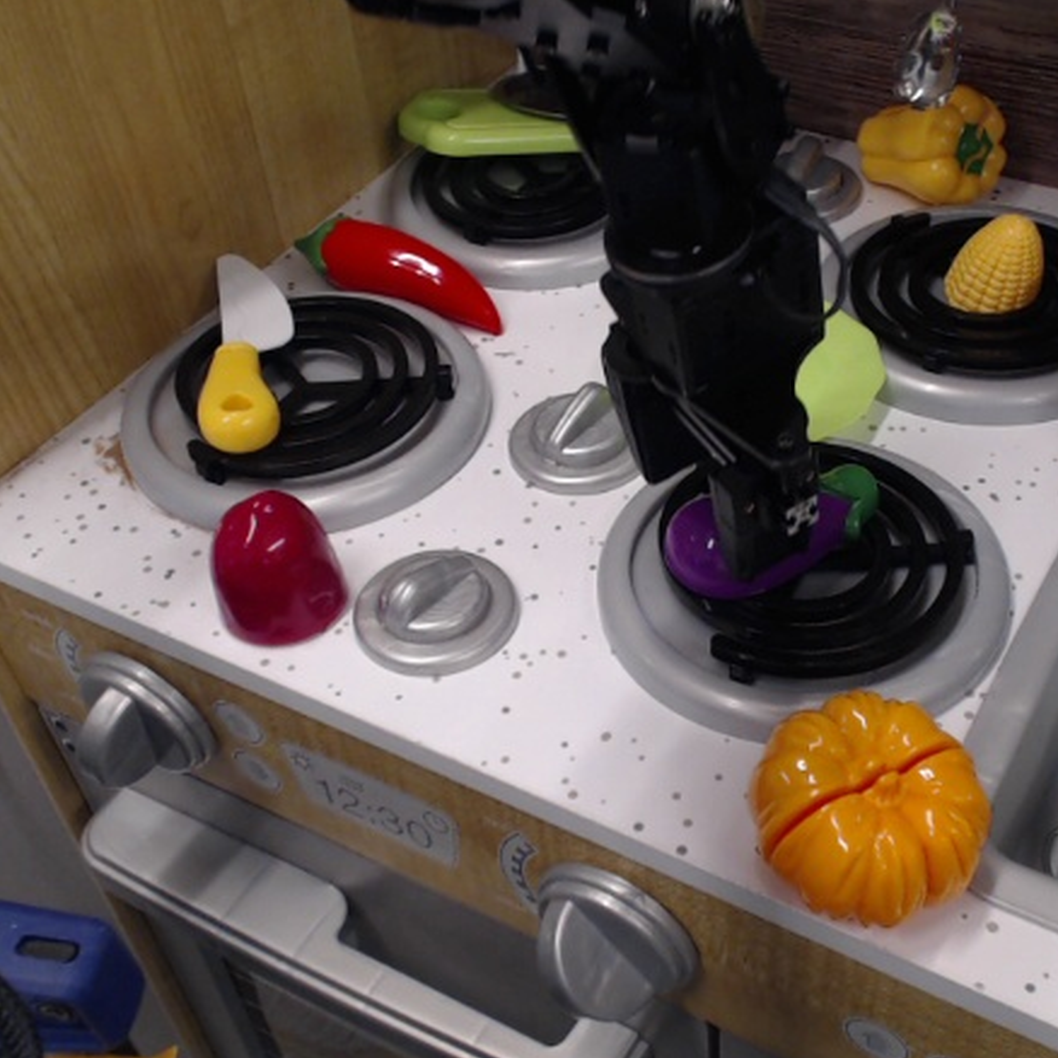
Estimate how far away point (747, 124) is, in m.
0.353
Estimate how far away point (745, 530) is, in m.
0.407
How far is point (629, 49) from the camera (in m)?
0.307
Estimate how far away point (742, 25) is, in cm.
33.8
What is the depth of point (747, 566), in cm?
42.3
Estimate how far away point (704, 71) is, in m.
0.329
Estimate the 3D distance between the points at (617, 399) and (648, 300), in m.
0.068
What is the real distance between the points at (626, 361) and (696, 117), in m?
0.105
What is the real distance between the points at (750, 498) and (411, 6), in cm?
15.5
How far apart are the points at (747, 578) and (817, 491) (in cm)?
3.6
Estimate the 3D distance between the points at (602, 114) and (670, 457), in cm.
13.9
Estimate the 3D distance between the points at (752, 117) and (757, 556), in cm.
12.2
